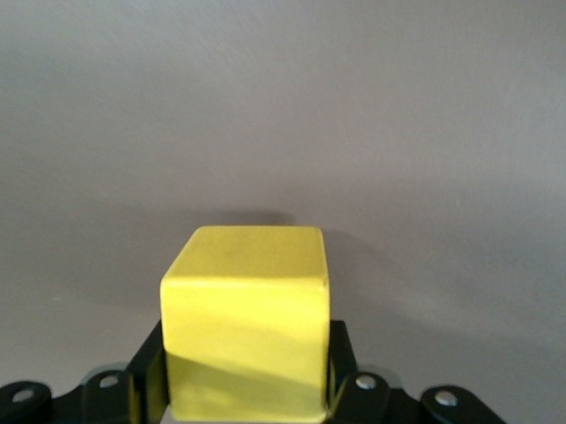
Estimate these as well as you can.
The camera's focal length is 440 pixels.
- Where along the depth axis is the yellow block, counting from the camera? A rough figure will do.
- It's 13 cm away.
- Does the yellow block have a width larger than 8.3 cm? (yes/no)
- No
